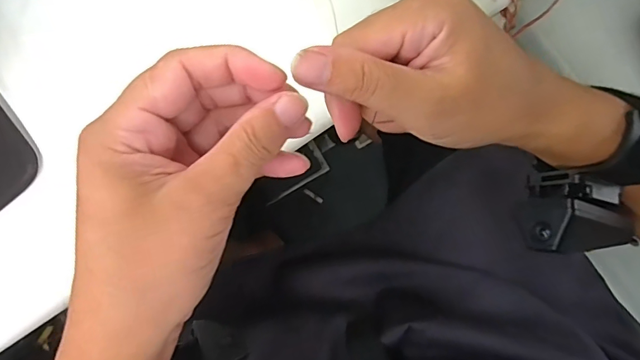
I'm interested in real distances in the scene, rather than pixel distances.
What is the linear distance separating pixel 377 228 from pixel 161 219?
39.8 centimetres

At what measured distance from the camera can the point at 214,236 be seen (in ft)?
0.557

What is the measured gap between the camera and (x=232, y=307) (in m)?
0.462

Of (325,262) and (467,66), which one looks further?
(325,262)

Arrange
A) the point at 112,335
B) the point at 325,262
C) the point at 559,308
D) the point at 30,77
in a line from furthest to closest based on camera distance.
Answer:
the point at 325,262 → the point at 559,308 → the point at 30,77 → the point at 112,335

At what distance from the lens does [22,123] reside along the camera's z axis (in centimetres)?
30.8

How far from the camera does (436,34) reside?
0.188 m

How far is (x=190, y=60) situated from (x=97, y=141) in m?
0.050

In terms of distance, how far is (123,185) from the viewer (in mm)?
163

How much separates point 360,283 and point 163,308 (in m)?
0.373

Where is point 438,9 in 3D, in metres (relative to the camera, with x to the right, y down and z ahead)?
(0.051, -0.074, 0.185)

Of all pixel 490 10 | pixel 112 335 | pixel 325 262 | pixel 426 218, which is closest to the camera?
pixel 112 335

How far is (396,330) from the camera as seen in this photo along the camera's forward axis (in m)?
0.394

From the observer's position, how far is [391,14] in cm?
19.0

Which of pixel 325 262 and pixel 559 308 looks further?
pixel 325 262

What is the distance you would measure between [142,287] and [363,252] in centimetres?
40.4

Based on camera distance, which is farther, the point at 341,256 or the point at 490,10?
the point at 341,256

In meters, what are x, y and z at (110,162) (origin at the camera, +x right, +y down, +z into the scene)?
(-0.082, -0.007, 0.163)

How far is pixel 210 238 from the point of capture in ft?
0.553

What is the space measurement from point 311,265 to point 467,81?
1.293 ft

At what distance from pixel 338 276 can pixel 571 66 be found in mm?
447

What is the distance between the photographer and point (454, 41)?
0.187 m

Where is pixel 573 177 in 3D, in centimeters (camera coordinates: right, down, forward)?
(14.1, -0.2, 24.7)
